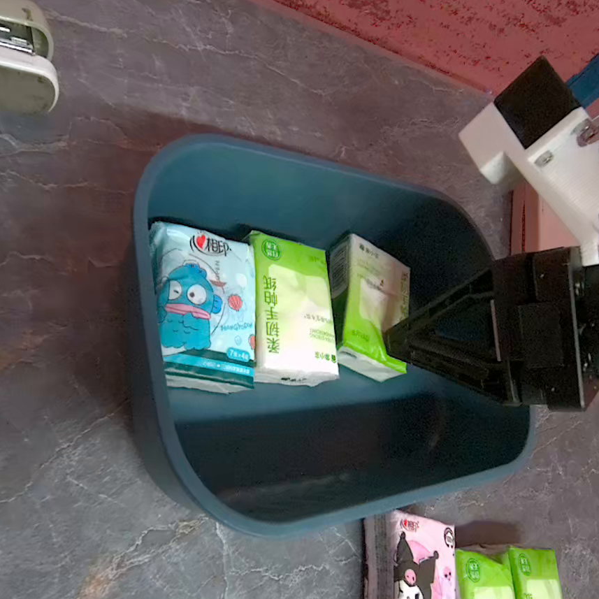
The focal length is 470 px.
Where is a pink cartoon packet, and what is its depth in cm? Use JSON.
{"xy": [407, 544], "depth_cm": 25.7}
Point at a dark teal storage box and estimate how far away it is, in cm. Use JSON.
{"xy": [286, 460], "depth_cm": 26.0}
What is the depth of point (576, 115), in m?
0.207
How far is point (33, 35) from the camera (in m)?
0.220
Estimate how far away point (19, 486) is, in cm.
19.4
